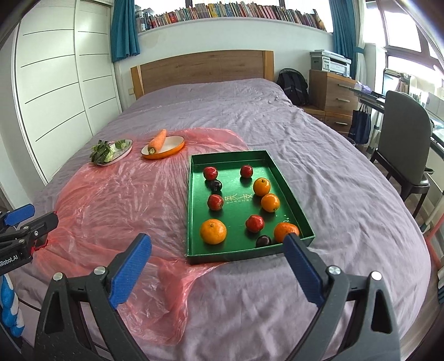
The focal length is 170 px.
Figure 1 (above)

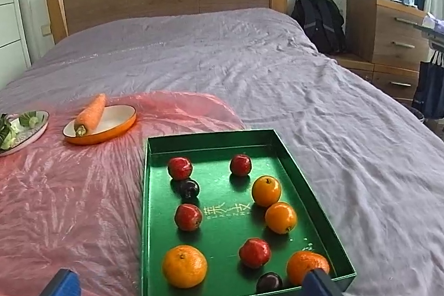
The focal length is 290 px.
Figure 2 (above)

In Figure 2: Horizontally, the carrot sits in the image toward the left.
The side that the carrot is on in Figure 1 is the left.
